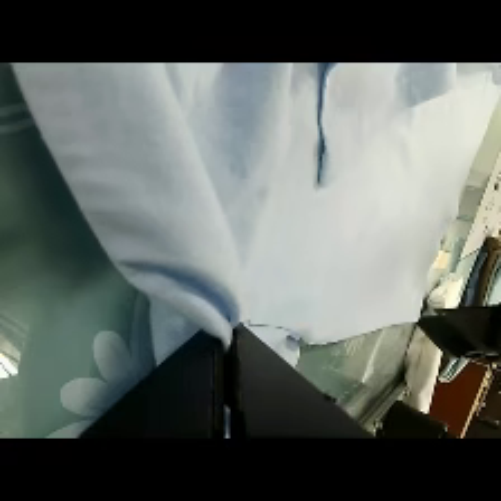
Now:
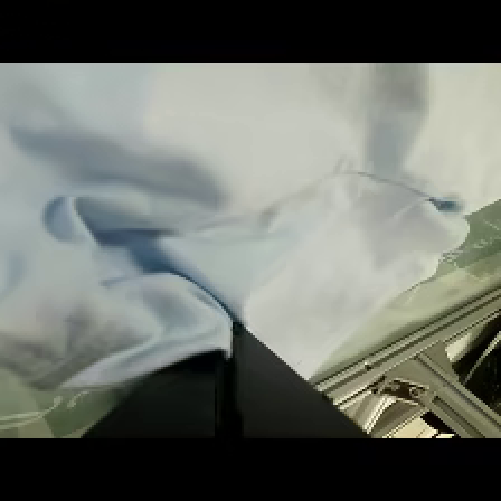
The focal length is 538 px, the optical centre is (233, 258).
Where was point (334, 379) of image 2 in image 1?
out of view
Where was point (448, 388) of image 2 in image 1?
out of view
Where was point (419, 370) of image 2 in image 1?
out of view
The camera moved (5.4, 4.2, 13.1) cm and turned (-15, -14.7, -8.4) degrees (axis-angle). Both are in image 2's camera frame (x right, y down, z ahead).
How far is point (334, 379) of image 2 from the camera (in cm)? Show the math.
Match in image 1: out of view, so can't triangulate
Depth: about 31.6 cm
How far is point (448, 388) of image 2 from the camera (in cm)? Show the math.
Match in image 1: out of view, so can't triangulate
Depth: about 33.5 cm
